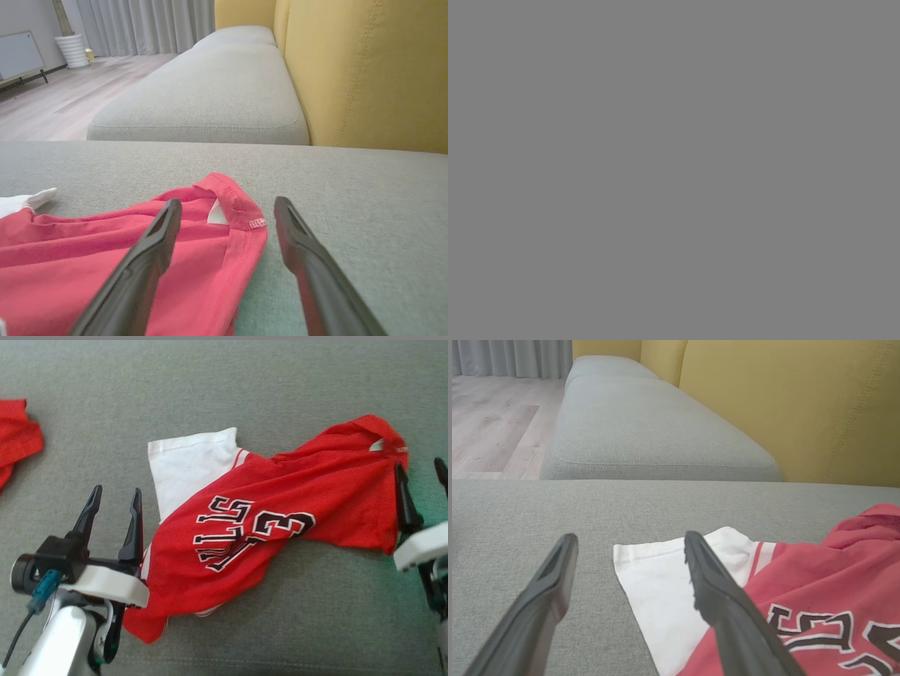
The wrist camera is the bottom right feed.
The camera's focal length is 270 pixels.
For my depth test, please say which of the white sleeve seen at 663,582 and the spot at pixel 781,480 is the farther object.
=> Of the white sleeve seen at 663,582 and the spot at pixel 781,480, the one with the larger depth is the spot at pixel 781,480.
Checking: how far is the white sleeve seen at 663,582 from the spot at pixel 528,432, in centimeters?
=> The white sleeve seen at 663,582 and the spot at pixel 528,432 sit about 167.8 cm from each other.
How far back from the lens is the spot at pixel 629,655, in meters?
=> Relative to the camera, the spot at pixel 629,655 sits at a depth of 0.178 m.
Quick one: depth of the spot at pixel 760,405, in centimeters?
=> The camera sees the spot at pixel 760,405 at a depth of 84.6 cm.
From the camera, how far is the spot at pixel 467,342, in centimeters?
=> The estimated depth of the spot at pixel 467,342 from the camera is 270.7 cm.
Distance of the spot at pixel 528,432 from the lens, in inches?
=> The camera sees the spot at pixel 528,432 at a depth of 60.9 in.
